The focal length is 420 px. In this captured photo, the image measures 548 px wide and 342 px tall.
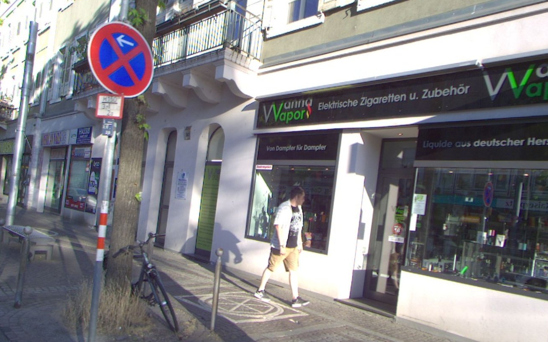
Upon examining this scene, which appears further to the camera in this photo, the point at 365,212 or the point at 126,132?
the point at 365,212

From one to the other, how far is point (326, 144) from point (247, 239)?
2684mm

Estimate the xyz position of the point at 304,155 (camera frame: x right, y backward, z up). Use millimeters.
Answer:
(579, -8224, 291)

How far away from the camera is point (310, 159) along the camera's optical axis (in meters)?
8.03

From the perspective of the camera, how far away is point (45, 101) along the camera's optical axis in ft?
67.0

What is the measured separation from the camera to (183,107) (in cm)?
1130

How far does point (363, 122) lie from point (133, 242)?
445 centimetres

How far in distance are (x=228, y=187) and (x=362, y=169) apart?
3481mm

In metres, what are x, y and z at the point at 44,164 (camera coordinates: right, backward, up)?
(-11.09, -19.74, 0.31)

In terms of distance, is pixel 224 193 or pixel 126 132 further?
pixel 224 193

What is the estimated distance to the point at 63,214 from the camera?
1688 centimetres

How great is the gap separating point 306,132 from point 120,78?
5.02 m

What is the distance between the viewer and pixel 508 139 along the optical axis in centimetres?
575

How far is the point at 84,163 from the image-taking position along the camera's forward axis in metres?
16.0

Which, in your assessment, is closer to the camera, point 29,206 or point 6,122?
point 29,206

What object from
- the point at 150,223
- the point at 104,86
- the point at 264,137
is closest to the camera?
the point at 104,86

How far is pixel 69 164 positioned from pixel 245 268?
38.3 feet

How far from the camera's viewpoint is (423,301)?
242 inches

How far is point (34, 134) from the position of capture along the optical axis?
2035 cm

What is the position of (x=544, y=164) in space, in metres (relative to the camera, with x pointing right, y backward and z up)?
(3.38, -5.39, 0.06)

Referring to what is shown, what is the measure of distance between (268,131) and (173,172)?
474 centimetres

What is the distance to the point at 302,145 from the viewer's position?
324 inches

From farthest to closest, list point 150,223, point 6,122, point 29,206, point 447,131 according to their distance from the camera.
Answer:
point 6,122 > point 29,206 > point 150,223 > point 447,131
